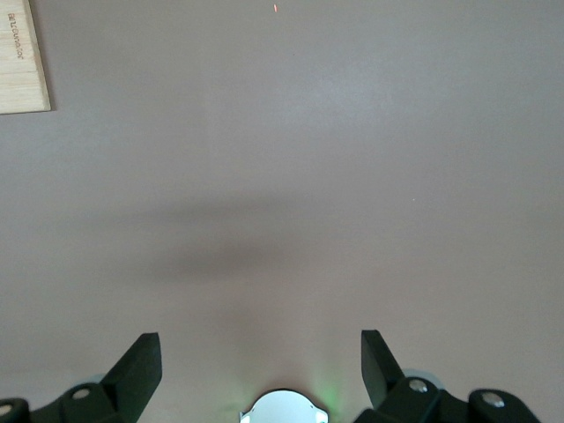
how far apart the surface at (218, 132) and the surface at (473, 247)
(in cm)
52.4 centimeters
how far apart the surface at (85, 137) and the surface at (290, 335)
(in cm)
54.7 centimeters
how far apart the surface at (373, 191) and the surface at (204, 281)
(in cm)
37.1 centimeters
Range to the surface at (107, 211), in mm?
651 millimeters
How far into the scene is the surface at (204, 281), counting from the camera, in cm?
67.7 centimeters
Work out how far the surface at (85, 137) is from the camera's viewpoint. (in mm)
623 millimeters
